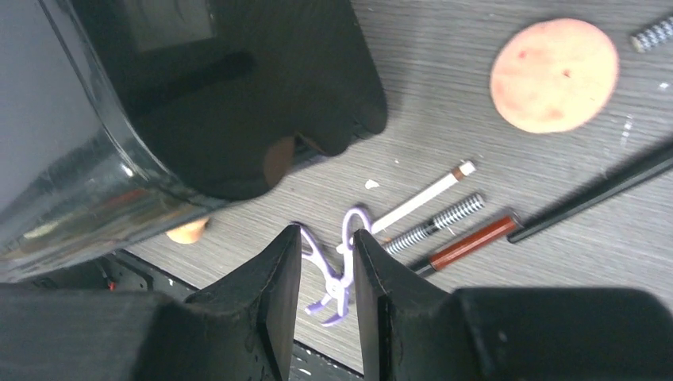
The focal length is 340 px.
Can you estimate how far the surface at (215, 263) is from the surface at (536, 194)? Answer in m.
0.311
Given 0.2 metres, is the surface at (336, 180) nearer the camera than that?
no
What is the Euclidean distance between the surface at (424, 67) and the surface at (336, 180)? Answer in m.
0.105
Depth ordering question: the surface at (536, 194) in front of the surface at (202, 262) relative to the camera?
yes
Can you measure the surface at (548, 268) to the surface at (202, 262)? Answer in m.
0.329
